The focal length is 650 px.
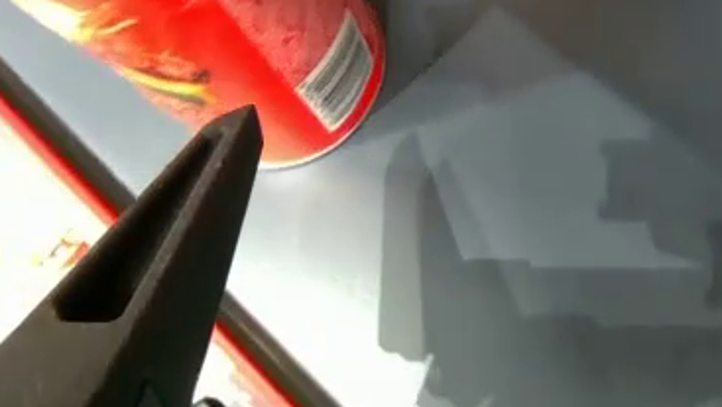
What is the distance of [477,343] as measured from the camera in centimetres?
19.3

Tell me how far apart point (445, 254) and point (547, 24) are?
88 millimetres

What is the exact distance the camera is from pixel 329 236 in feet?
0.689

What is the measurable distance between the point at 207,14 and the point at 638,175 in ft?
0.455

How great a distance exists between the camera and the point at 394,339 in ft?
0.651

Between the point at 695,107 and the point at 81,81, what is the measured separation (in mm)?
211

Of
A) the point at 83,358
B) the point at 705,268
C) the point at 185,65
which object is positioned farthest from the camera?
the point at 705,268

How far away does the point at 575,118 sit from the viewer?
0.203m

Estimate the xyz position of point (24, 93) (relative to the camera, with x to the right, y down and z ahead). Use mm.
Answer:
(-117, -40, 245)

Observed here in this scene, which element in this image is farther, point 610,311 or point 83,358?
point 610,311

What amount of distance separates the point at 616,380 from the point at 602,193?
0.185ft

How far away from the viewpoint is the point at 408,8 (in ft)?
0.737

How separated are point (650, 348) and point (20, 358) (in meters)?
0.163

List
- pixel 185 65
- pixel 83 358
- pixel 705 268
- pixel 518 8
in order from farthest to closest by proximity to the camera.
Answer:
1. pixel 518 8
2. pixel 705 268
3. pixel 185 65
4. pixel 83 358

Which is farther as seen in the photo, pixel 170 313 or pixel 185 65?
pixel 185 65

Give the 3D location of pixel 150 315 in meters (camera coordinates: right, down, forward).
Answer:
(-0.025, 0.013, 0.084)

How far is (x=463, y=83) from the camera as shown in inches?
8.42

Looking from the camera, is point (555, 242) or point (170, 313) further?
point (555, 242)

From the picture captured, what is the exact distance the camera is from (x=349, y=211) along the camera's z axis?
211 millimetres

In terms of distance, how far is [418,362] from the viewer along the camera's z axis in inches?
7.69

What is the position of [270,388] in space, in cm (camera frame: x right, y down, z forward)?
(-2.5, 5.4, 20.2)

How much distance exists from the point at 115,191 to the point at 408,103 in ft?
0.330

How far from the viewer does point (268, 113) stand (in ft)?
0.564
